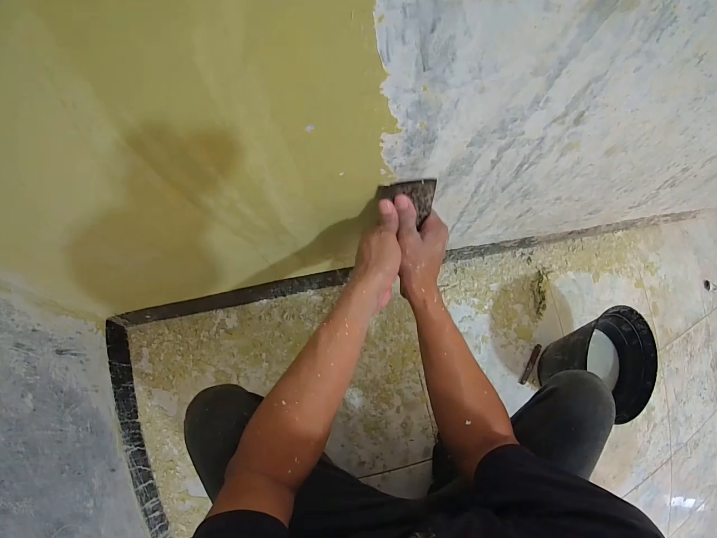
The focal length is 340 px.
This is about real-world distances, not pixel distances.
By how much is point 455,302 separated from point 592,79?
0.585 meters

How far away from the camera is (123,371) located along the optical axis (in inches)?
25.05

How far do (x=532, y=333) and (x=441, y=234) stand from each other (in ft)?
1.658

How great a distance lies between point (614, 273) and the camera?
800mm

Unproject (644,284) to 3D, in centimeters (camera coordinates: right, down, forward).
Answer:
(88.5, 4.2, 78.0)

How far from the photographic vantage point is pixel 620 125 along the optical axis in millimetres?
305

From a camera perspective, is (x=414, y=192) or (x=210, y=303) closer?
(x=414, y=192)

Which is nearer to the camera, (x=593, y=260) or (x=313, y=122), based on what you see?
(x=313, y=122)

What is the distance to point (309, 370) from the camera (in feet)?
1.088

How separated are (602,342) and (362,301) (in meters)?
0.622

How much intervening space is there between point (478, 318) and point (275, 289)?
0.461 metres

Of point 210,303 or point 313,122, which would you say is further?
point 210,303

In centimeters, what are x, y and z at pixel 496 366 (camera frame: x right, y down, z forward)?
(31.9, 22.5, 72.1)

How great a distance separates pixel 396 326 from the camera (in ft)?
2.442

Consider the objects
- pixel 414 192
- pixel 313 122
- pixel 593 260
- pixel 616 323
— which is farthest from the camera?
pixel 593 260

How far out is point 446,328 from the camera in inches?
15.70

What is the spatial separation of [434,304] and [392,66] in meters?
0.274

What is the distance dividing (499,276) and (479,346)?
178mm

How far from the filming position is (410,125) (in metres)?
0.294

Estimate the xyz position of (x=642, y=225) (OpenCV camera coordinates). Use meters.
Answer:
(0.943, -0.153, 0.837)

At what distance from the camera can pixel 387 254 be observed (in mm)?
376

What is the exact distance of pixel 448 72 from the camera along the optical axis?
0.759 feet

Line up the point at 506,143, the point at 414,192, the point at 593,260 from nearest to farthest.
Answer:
the point at 506,143 < the point at 414,192 < the point at 593,260
